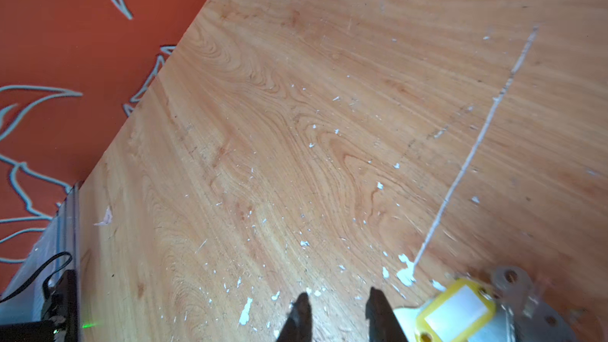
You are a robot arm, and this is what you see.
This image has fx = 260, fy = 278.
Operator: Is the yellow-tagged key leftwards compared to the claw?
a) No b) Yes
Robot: a) No
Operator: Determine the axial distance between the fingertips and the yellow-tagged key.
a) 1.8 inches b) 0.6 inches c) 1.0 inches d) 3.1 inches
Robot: c) 1.0 inches
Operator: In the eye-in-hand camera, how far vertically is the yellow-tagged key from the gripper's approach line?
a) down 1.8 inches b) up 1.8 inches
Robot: a) down 1.8 inches
